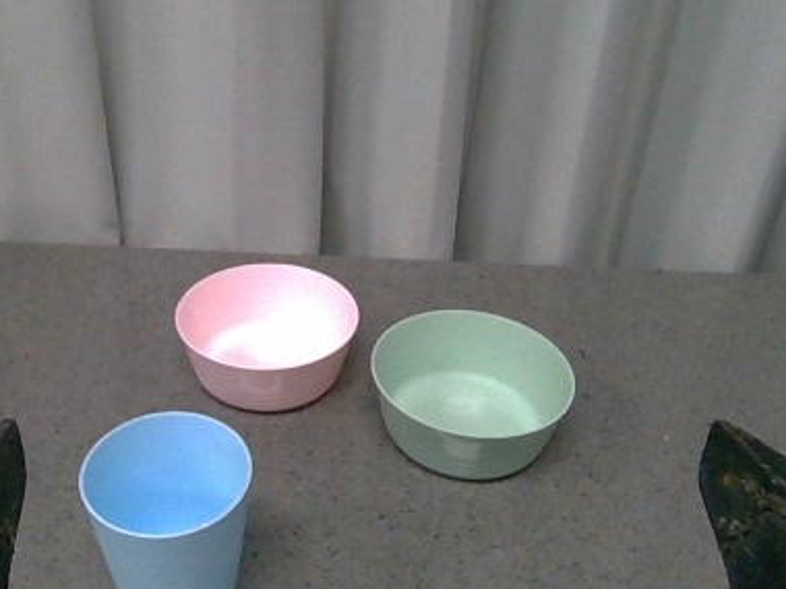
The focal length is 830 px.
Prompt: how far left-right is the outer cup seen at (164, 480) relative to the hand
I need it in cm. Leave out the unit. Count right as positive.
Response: -6.6

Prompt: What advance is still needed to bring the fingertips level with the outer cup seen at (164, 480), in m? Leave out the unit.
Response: 0.224

